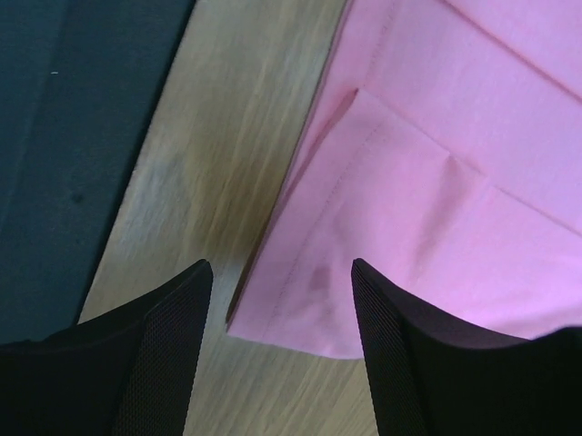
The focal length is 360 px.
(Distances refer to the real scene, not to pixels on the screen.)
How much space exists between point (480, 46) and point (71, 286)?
0.21m

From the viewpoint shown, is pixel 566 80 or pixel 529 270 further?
pixel 529 270

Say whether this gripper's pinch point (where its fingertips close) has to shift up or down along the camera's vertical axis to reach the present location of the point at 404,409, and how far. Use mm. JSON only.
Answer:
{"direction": "down", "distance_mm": 24}

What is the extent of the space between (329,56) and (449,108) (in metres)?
0.06

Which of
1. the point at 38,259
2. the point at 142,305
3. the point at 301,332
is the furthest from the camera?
the point at 301,332

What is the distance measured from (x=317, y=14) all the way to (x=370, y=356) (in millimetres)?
130

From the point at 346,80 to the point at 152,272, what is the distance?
12.1cm

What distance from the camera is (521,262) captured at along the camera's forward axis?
0.641ft

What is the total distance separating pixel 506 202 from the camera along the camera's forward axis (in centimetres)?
18.2

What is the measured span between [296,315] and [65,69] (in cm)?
14.5

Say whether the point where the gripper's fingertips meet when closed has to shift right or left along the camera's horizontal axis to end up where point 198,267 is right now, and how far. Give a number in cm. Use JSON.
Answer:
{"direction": "left", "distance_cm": 3.1}

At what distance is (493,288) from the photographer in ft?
0.65

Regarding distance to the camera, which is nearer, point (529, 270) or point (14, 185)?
point (14, 185)

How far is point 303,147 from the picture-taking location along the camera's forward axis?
15.7cm

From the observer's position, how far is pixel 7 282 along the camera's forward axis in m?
0.15

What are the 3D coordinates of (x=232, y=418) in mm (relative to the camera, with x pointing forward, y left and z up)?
(197, 33, -109)

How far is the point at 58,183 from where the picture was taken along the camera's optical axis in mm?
145

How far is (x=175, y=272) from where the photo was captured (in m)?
0.17

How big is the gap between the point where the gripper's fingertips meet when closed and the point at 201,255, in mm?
41

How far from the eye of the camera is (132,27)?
0.434ft

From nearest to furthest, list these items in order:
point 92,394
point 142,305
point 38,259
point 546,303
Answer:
1. point 92,394
2. point 142,305
3. point 38,259
4. point 546,303

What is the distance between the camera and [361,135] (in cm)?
15.9

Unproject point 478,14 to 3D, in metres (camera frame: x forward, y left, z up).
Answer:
(0.151, -0.079, 0.088)

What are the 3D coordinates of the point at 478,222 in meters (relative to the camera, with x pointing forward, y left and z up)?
(0.183, -0.095, -0.001)

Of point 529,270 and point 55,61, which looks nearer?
point 55,61

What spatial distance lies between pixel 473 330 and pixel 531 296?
0.16 metres

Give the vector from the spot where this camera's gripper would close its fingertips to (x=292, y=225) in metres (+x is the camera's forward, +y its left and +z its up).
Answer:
(0.018, -0.005, 0.017)
